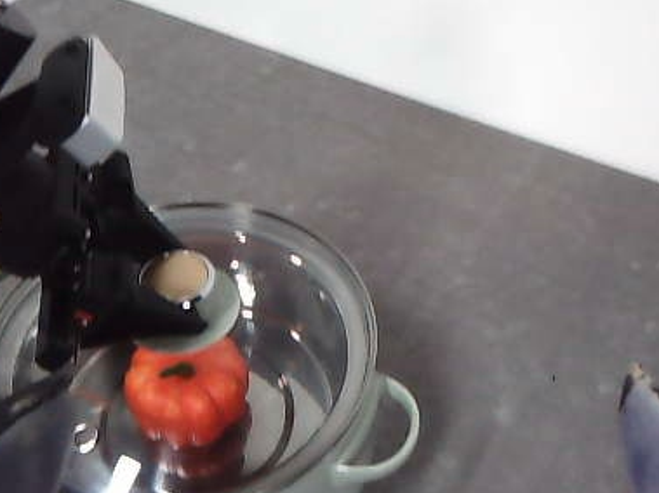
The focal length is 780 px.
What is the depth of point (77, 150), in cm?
34.6
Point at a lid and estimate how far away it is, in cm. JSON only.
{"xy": [303, 334], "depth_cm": 56.3}
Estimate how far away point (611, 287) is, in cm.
71.0
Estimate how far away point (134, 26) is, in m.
0.977
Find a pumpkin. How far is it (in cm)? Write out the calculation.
Location: (186, 398)
Opposite edges: (127, 402), (246, 387)
Apparent span = √((246 − 127)² + (402 − 387)²) = 120 px
True span ≈ 7.6 cm
Depth = focal length × true span / apparent span = 780 × 7.6 / 120 = 49.4 cm
